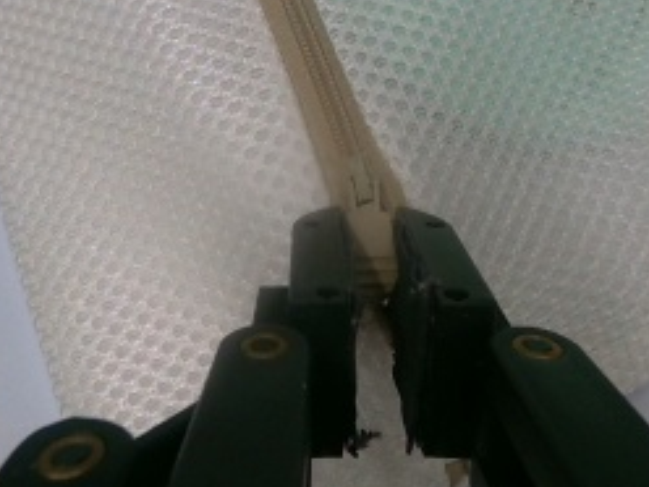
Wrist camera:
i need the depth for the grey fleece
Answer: can't see any grey fleece
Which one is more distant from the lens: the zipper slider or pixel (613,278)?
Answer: pixel (613,278)
